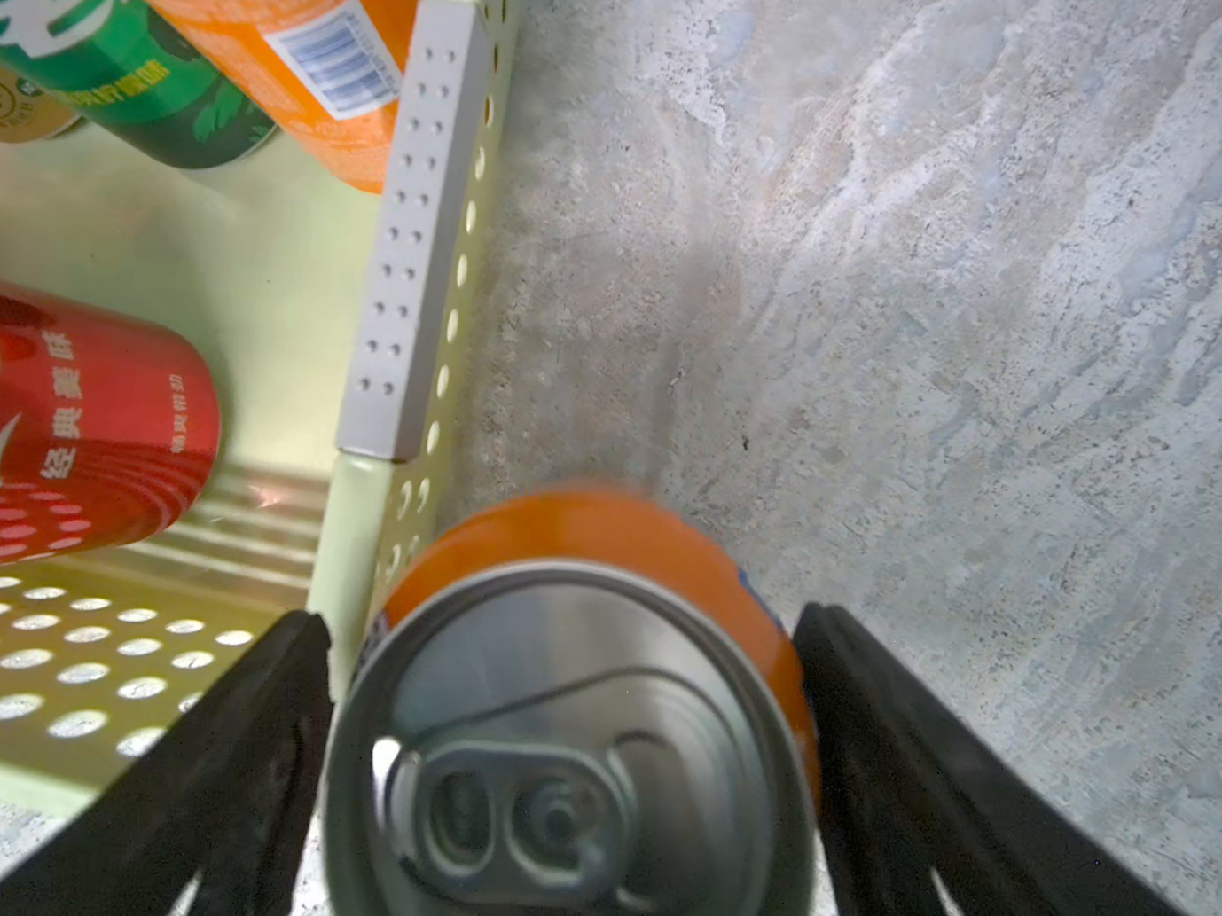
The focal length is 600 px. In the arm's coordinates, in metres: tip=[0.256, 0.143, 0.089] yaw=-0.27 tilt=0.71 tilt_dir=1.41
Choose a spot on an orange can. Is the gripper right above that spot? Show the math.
Orange can: pixel (571, 748)
Spot straight below the gripper: (554, 730)
Offset right in the image ≈ 0.004 m
Offset up in the image ≈ 0.006 m (as if seen from straight overhead; perspective puts the point's pixel below the landing spot)
Image right, in the arm's axes = (cos(yaw), sin(yaw)) = (cos(-0.27), sin(-0.27)) = (0.964, -0.267)
Image up, in the arm's axes = (-sin(yaw), cos(yaw)) = (0.267, 0.964)
Move = offset right × image right + offset up × image up = 0.004 × (0.964, -0.267) + 0.006 × (0.267, 0.964) = (0.005, 0.005) m
Goal = tip + move = (0.256, 0.143) + (0.005, 0.005) = (0.261, 0.148) m
Length of the move = √(0.005² + 0.005²) = 0.007 m
Lined up (within 0.02 m)? 0.007 < 0.02, so yes
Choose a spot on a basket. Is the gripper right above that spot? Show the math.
Basket: pixel (416, 234)
Spot straight below the gripper: (554, 730)
Offset right in the image ≈ -0.028 m
Offset up in the image ≈ 0.082 m
Image right, in the arm's axes = (cos(yaw), sin(yaw)) = (cos(-0.27), sin(-0.27)) = (0.964, -0.267)
Image up, in the arm's axes = (-sin(yaw), cos(yaw)) = (0.267, 0.964)
Move = offset right × image right + offset up × image up = -0.028 × (0.964, -0.267) + 0.082 × (0.267, 0.964) = (-0.005, 0.087) m
Goal = tip + move = (0.256, 0.143) + (-0.005, 0.087) = (0.251, 0.230) m
Length of the move = √((-0.005)² + 0.087²) = 0.087 m
Lined up (within 0.02 m)? 0.087 ≥ 0.02, so no
